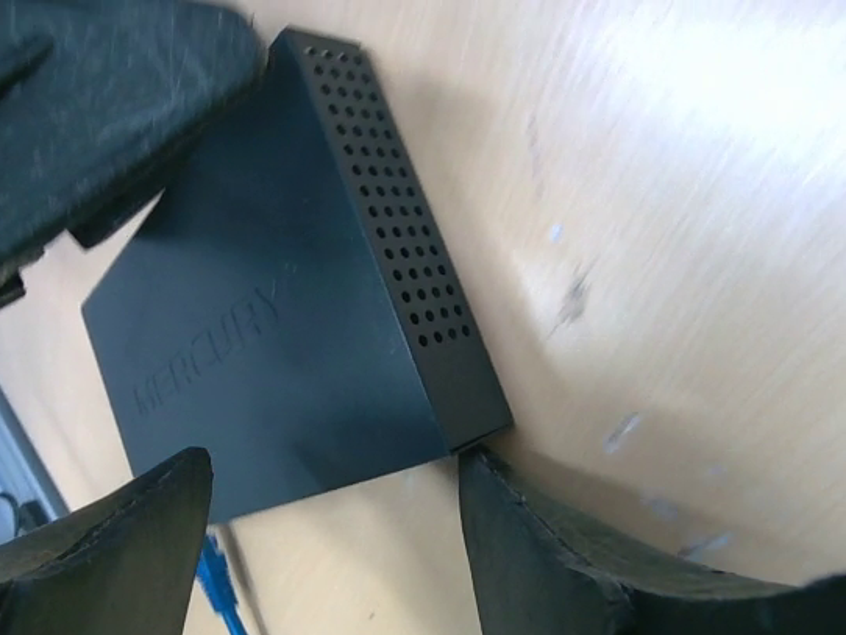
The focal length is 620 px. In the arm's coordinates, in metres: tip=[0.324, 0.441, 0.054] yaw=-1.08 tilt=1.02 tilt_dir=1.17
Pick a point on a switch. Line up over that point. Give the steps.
Switch: pixel (267, 334)
Where the gripper would land: (333, 458)
Offset right in the image ≈ -0.020 m
Offset up in the image ≈ 0.029 m
Image right, in the arm's axes = (cos(yaw), sin(yaw)) = (cos(-1.08), sin(-1.08)) = (0.471, -0.882)
Image up, in the arm's axes = (-sin(yaw), cos(yaw)) = (0.882, 0.471)
Move = offset right × image right + offset up × image up = -0.020 × (0.471, -0.882) + 0.029 × (0.882, 0.471) = (0.016, 0.031) m
New position = tip + move = (0.324, 0.441) + (0.016, 0.031) = (0.340, 0.472) m
Distance to move = √(0.016² + 0.031²) = 0.035 m
Lined up already (within 0.02 m)? 0.035 ≥ 0.02, so no
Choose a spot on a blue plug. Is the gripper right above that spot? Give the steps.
Blue plug: pixel (216, 573)
Where the gripper would land: (333, 458)
Offset right in the image ≈ -0.092 m
Offset up in the image ≈ -0.069 m
Image right, in the arm's axes = (cos(yaw), sin(yaw)) = (cos(-1.08), sin(-1.08)) = (0.471, -0.882)
Image up, in the arm's axes = (-sin(yaw), cos(yaw)) = (0.882, 0.471)
Move = offset right × image right + offset up × image up = -0.092 × (0.471, -0.882) + (-0.069) × (0.882, 0.471) = (-0.104, 0.049) m
New position = tip + move = (0.324, 0.441) + (-0.104, 0.049) = (0.220, 0.490) m
Distance to move = √((-0.104)² + 0.049²) = 0.115 m
Lined up (within 0.02 m)? 0.115 ≥ 0.02, so no
